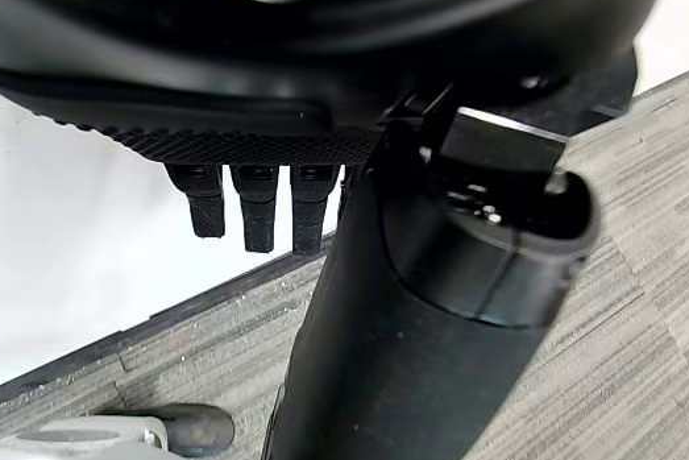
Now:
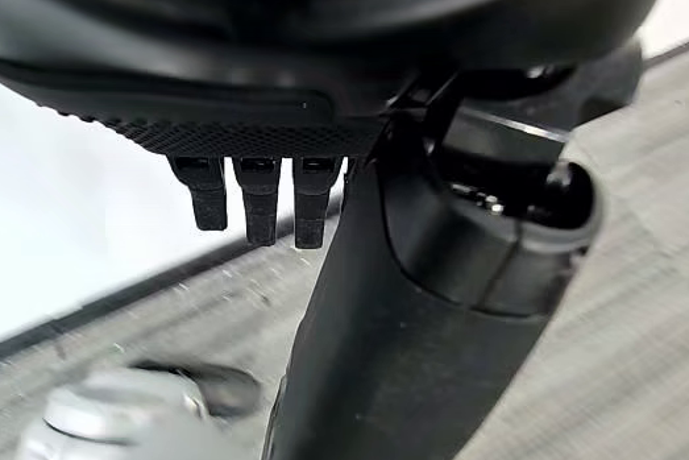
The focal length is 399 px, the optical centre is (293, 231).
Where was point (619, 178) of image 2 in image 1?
[602, 204]
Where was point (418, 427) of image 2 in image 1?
on the gripper
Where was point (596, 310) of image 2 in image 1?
[587, 317]
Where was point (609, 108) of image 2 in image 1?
on the gripper
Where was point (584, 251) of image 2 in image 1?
on the gripper
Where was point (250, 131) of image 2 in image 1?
on the gripper
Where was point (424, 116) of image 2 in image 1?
on the gripper
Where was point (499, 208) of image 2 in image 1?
on the gripper
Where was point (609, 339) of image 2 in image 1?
[596, 341]
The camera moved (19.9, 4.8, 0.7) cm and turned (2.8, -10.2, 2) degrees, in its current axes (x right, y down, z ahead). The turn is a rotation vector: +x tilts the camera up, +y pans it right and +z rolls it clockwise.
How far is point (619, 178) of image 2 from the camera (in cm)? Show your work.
Same point in image 1: (602, 204)
Lens distortion: small
With the camera's turn undone = (602, 204) rotated by (-2.8, 10.2, -2) degrees = (733, 206)
Shift in x = 733 - 619 = 114 px
Pixels from centre = 733 - 293 = 440 px
Depth = (focal length * move right - pixels from centre * move ahead) / shift = (399 * 19.9 - 440 * 0.7) / 114 = (7940.1 - 308) / 114 = 7632.1 / 114 = 66.9 cm
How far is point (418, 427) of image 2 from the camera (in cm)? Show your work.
Same point in image 1: it moves with the camera, so can't triangulate
Estimated depth: about 6.6 cm
